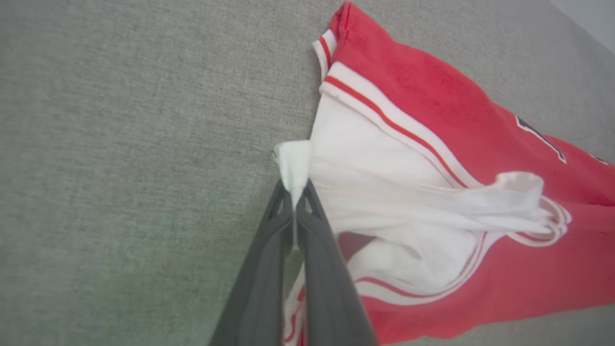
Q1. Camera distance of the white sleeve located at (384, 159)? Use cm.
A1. It's roughly 14.3 centimetres from the lens.

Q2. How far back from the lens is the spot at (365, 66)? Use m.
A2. Somewhere near 0.141 metres.

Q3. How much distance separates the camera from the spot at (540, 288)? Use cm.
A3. Looks like 18.0 centimetres.

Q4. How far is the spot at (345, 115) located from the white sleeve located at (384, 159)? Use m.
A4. Roughly 0.035 metres.

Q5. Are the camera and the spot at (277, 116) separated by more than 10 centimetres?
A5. yep

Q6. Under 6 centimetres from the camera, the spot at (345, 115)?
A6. nope

